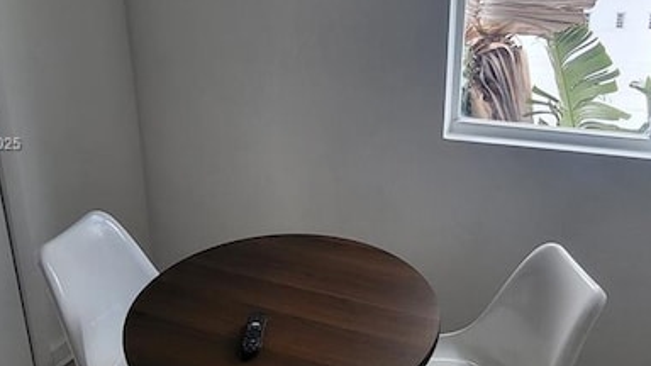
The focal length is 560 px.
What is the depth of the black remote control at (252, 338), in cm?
130.3
